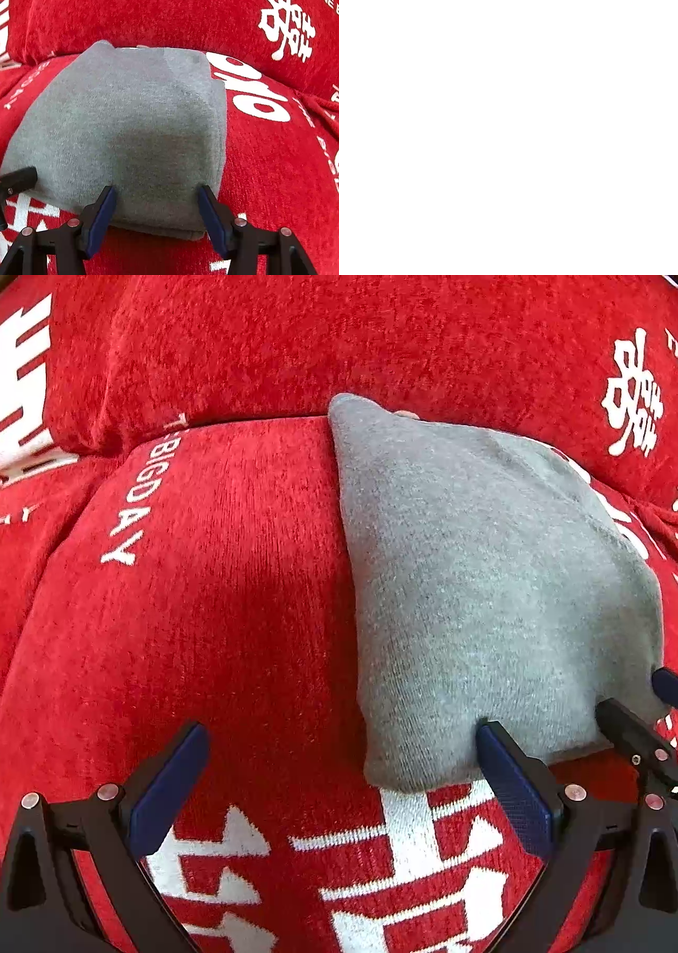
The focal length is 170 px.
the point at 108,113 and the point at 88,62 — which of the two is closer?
the point at 108,113

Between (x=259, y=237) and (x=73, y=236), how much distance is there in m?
0.090

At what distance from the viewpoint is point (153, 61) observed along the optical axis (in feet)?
0.716

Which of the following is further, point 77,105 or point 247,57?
point 247,57

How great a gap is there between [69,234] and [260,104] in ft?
0.967

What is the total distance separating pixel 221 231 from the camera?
69mm

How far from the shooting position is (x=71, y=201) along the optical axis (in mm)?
111

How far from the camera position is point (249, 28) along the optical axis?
10.03 inches

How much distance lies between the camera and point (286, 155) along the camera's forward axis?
18.6 cm

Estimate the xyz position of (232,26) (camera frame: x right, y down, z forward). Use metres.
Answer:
(0.127, -0.218, 0.260)

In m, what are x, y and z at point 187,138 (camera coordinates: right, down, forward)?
(0.014, 0.001, 0.129)

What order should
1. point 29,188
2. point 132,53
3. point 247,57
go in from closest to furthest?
point 29,188, point 132,53, point 247,57

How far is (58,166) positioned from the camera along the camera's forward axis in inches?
4.46

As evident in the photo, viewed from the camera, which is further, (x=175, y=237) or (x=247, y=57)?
(x=247, y=57)

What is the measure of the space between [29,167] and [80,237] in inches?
3.76

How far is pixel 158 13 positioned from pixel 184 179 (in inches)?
11.90

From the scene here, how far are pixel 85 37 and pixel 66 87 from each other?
23.1 cm

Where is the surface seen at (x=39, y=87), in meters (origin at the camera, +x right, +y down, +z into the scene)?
(-0.243, -0.100, 0.240)

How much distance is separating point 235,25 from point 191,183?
311 millimetres

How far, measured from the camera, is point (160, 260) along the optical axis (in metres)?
0.108

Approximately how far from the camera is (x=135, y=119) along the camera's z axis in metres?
0.135

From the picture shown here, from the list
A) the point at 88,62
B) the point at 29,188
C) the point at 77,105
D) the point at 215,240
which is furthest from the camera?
the point at 88,62

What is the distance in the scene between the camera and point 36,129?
12.3 centimetres
